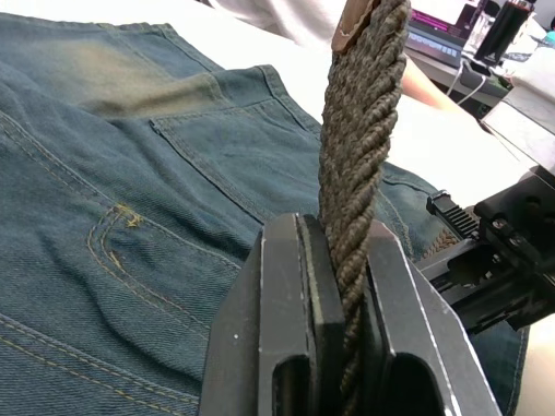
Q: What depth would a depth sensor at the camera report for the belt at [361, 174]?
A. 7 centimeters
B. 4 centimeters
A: A
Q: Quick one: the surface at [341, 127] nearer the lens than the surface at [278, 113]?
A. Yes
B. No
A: A
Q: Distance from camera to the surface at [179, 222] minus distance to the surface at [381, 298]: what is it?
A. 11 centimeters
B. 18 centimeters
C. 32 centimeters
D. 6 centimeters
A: B
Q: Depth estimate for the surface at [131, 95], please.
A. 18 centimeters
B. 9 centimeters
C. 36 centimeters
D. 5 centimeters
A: C
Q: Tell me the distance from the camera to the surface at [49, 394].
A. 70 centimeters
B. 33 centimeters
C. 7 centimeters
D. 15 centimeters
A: D
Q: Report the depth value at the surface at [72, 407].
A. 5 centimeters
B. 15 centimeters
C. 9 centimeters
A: B
